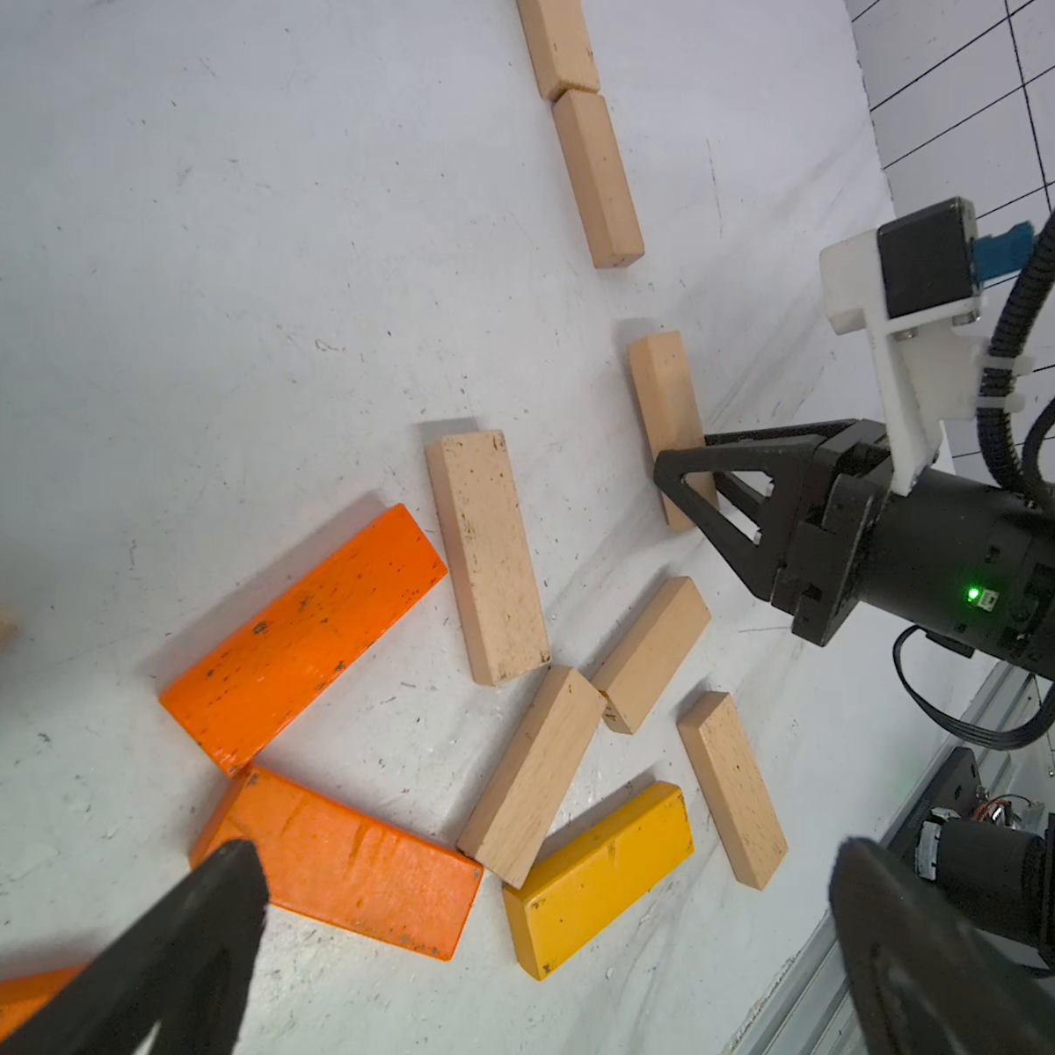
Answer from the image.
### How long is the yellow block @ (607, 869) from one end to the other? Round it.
close to 0.09 m

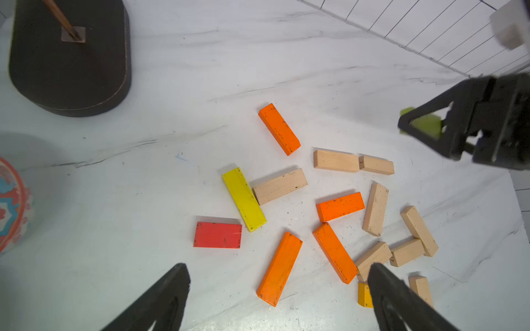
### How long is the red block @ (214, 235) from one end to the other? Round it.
close to 0.06 m

